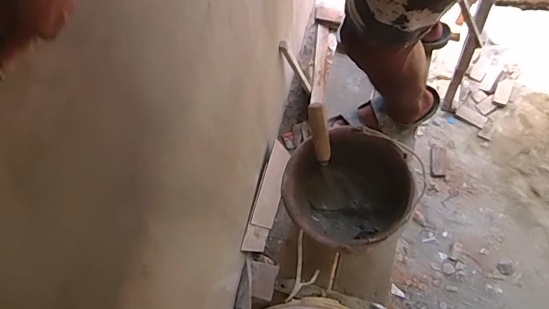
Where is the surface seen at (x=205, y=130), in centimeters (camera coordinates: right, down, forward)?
(-20.2, -7.1, 128.8)

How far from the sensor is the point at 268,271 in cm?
277.4

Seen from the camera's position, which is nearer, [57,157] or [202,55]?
[57,157]

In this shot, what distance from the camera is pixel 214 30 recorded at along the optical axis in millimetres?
1169

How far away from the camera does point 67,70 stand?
59.2 cm

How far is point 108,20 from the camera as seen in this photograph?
663mm

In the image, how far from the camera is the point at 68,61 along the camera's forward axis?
0.59m

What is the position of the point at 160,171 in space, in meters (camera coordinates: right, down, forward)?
(-0.263, 0.039, 1.021)

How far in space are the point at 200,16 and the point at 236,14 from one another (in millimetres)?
343

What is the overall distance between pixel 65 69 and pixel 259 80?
58.48 inches

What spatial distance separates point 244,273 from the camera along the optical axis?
110.28 inches

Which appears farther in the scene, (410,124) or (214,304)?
(214,304)

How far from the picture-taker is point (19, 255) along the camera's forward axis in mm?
586

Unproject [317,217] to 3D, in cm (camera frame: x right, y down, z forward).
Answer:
(9.1, 13.2, 93.1)

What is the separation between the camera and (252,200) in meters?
2.53

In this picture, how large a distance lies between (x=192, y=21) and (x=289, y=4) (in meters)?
1.38

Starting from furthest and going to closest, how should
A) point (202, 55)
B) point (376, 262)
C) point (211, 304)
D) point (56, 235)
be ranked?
point (211, 304) > point (202, 55) > point (376, 262) > point (56, 235)

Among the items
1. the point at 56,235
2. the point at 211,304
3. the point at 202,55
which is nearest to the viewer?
the point at 56,235

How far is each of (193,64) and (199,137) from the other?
9.79 inches

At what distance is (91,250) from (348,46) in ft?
1.84

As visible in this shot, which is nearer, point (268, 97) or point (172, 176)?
point (172, 176)

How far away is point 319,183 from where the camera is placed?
3.076 feet

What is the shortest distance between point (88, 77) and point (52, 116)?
0.296 feet
